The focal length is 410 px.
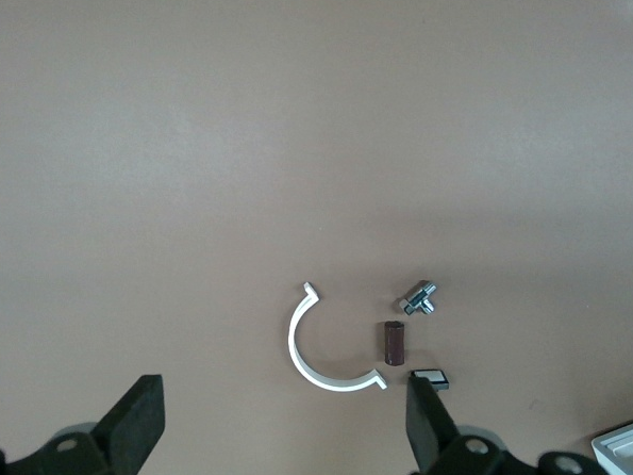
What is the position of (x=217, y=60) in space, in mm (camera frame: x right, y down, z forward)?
(-138, -247, 574)

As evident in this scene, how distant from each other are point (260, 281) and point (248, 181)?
0.149 metres

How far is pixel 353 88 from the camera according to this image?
0.583m

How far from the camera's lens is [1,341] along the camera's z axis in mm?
622

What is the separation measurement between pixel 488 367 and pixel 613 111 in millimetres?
418

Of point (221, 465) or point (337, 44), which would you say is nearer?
point (337, 44)

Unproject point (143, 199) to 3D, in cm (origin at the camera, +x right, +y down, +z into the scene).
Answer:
(-25.3, -5.5, 59.7)

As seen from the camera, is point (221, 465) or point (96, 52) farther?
point (221, 465)

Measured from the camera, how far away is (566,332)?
639 millimetres

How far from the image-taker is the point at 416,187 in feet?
1.980

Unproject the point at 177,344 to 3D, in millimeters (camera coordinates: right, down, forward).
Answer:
(-215, 165, 628)

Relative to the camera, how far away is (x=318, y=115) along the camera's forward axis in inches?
23.10

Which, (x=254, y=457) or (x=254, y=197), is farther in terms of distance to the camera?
(x=254, y=457)

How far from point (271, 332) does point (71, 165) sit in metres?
0.381

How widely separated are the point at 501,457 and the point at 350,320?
1.746 feet

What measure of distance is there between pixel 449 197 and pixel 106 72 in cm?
51.9

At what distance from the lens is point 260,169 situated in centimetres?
59.5

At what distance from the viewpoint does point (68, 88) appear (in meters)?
0.575

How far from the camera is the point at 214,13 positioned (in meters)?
0.566

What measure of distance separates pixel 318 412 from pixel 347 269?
0.235 meters

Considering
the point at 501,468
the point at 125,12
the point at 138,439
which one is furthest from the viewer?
the point at 125,12

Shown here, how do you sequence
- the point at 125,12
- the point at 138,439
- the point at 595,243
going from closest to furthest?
1. the point at 138,439
2. the point at 125,12
3. the point at 595,243

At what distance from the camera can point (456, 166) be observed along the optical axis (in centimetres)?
60.1
